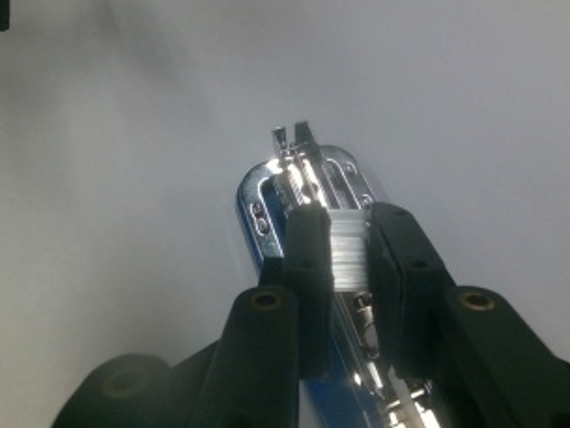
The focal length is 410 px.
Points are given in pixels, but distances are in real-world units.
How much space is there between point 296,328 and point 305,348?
0.01 meters

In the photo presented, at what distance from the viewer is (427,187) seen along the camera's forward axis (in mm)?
187

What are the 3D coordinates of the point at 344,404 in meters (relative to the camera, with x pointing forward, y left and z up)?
(0.134, -0.020, -0.063)

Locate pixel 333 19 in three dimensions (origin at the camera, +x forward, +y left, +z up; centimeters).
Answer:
(24.7, -3.0, 12.0)

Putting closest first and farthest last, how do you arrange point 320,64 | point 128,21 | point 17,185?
1. point 17,185
2. point 320,64
3. point 128,21

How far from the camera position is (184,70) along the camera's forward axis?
234 millimetres

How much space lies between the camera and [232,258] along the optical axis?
0.18 m

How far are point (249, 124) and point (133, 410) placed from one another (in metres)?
0.17

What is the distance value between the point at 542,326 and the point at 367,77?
149 mm

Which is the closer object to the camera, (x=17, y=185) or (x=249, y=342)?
(x=249, y=342)

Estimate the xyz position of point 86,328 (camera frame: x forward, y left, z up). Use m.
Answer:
(0.167, 0.079, -0.046)

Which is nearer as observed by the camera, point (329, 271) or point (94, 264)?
point (329, 271)

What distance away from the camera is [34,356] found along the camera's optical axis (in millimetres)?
164

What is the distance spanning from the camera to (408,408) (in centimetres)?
11.7

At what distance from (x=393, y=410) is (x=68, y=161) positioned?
0.19 metres

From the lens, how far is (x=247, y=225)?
169mm

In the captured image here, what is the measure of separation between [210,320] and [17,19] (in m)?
0.24

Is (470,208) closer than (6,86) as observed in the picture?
Yes

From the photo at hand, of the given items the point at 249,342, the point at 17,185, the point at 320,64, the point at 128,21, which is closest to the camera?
the point at 249,342

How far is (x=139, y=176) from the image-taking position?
201 millimetres

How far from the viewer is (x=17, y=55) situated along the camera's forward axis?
0.810 feet

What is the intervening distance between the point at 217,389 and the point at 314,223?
48mm

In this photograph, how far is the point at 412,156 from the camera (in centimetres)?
19.6
